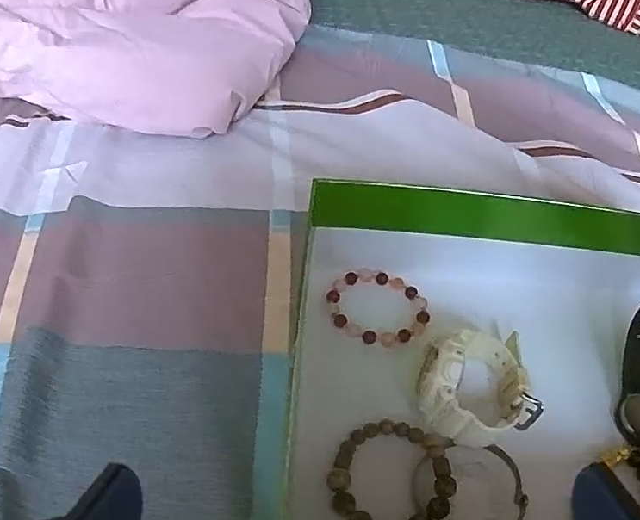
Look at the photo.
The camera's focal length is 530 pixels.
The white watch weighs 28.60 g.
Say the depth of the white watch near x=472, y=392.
The camera is 276 mm from the white watch near x=472, y=392.
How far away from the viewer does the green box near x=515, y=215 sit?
293 mm, roughly.
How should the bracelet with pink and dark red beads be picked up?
Grip it gently by a few beads and lift slowly so that its string isn't overstretched.
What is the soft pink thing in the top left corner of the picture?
It looks like a pillow or a folded piece of bedding.
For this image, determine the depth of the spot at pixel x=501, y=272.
It's about 324 mm away.
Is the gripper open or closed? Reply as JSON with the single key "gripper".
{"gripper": "open"}
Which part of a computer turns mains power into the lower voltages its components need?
The power supply unit
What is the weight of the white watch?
The white watch weighs 28.60 g.
